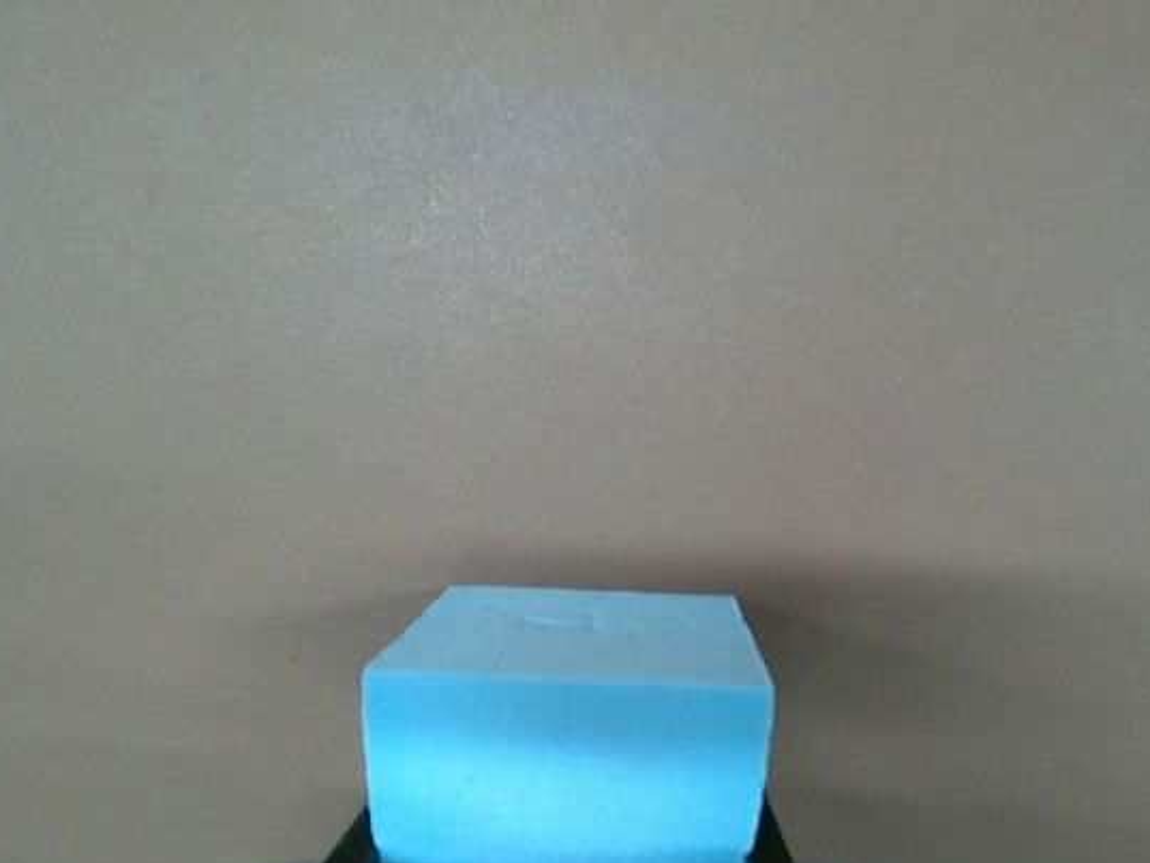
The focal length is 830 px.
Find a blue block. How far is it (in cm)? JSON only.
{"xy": [568, 744], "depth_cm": 12.4}
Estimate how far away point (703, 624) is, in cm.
15.6
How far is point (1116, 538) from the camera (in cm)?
17.9
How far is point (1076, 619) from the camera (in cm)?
18.1
